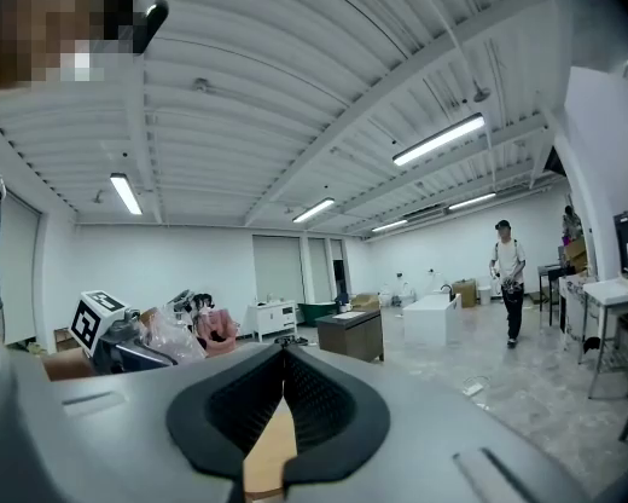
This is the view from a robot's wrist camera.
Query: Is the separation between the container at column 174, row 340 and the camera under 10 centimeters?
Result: Nope
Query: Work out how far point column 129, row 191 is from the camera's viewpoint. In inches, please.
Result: About 61.6 inches
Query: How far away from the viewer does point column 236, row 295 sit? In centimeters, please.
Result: About 393.8 centimeters
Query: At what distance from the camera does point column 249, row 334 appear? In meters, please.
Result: About 3.895 meters
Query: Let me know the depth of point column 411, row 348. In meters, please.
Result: About 2.523 meters
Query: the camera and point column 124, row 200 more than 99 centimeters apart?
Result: Yep
